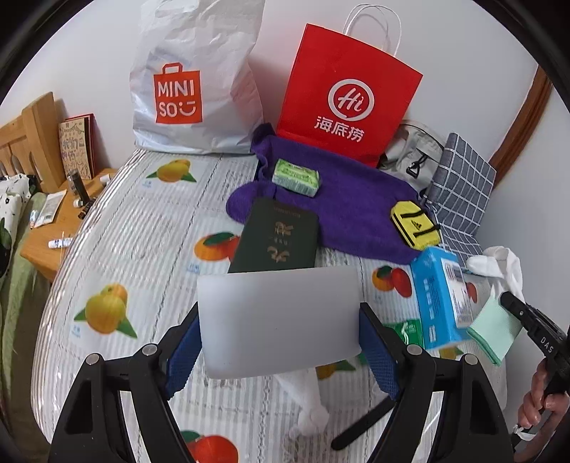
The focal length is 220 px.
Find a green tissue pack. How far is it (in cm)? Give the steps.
Position in the image: (303, 180)
Endpoints: (274, 170), (319, 186)
Apparent span = sqrt((319 - 274)**2 + (186 - 170)**2) = 48 px
Physical span ~ 7.5 cm
Distance = focal length * physical span / apparent span = 220 * 7.5 / 48 = 34.4 cm
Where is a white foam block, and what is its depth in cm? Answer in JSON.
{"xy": [285, 320], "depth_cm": 9.7}
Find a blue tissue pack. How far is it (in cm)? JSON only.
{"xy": [446, 314], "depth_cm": 22.8}
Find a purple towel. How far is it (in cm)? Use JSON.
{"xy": [353, 203], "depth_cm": 38.0}
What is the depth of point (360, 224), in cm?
34.5
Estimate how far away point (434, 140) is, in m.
0.354
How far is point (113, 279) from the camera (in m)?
0.204
